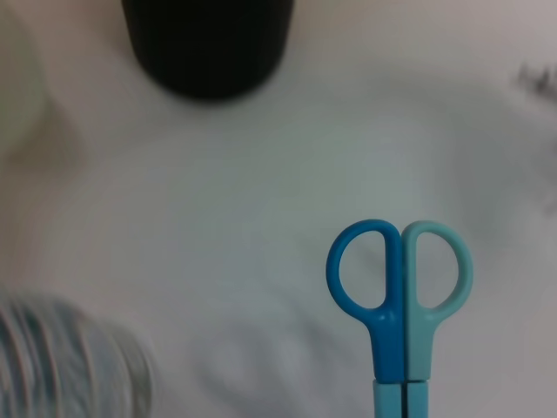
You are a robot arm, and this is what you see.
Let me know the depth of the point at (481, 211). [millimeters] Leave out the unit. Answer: 399
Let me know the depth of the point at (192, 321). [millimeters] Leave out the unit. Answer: 358
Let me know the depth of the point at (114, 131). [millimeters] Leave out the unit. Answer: 389
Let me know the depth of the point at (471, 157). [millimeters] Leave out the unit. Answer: 410
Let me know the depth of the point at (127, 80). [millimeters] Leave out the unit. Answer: 401
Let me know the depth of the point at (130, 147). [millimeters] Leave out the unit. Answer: 387
